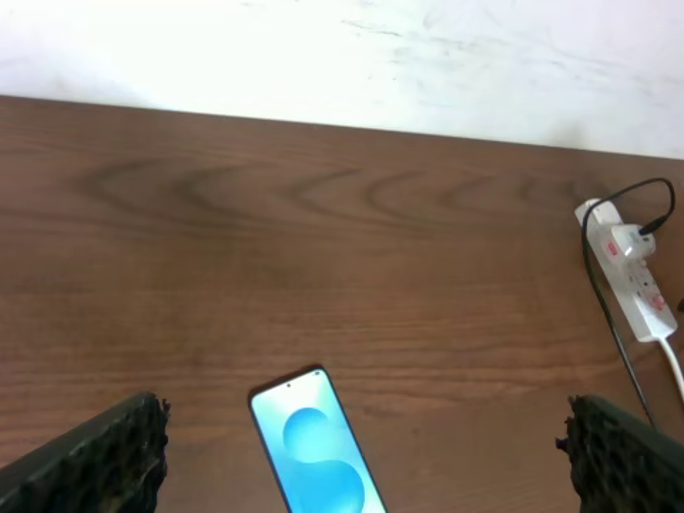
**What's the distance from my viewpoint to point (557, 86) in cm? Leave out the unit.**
59.6

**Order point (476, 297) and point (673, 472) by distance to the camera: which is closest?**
point (673, 472)

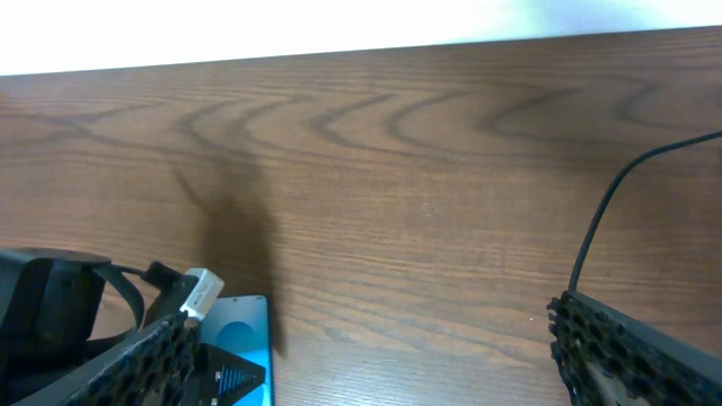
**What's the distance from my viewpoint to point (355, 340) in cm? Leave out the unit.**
38.5

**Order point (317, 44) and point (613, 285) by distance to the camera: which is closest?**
point (613, 285)

